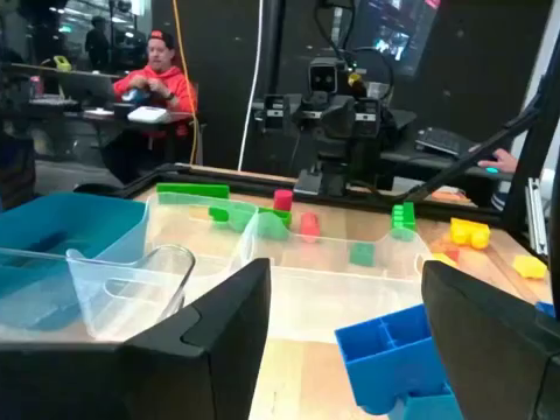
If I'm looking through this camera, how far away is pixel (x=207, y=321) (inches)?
Depth: 2.7 inches.
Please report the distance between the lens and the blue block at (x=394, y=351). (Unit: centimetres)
23.2 centimetres or so.
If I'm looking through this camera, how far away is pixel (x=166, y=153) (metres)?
It's roughly 2.513 metres from the lens.
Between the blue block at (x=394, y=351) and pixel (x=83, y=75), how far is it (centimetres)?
I'd say 297.0 centimetres.
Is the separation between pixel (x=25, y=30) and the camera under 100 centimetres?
Nope.
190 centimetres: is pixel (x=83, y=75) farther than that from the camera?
Yep.
